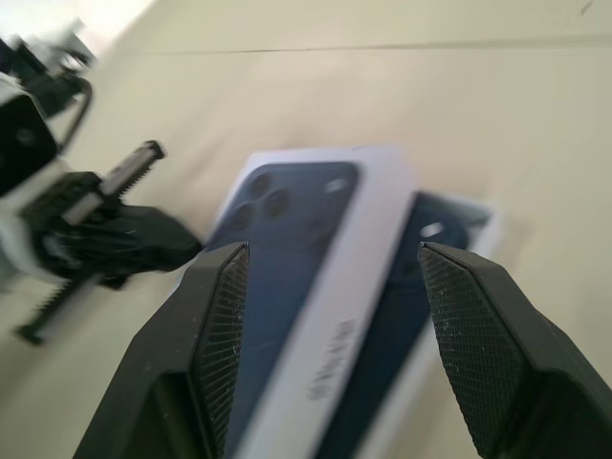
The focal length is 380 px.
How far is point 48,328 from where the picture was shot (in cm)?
18.7

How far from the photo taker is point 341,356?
141 mm

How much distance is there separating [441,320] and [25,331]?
0.196m

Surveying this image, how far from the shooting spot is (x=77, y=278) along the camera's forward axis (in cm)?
19.8

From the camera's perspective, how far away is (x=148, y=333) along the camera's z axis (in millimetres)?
65

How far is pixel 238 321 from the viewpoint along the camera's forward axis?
0.084 m

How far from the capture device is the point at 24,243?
19.1 cm

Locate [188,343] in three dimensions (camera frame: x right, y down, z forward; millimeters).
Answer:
(-18, 18, 61)

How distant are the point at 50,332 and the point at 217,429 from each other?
0.166m

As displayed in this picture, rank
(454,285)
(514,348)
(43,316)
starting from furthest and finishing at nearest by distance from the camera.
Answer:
(43,316)
(454,285)
(514,348)

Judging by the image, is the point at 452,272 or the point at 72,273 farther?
the point at 72,273

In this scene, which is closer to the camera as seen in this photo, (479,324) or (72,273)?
(479,324)

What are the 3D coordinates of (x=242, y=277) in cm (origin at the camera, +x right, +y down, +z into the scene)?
(-1.4, 1.2, 9.0)

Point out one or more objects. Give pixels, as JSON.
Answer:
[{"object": "phone", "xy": [403, 316]}, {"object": "white box", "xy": [486, 235]}]

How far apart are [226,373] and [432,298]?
0.055 m

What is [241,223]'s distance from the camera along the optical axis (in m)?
0.202

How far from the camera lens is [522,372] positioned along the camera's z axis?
0.193 ft
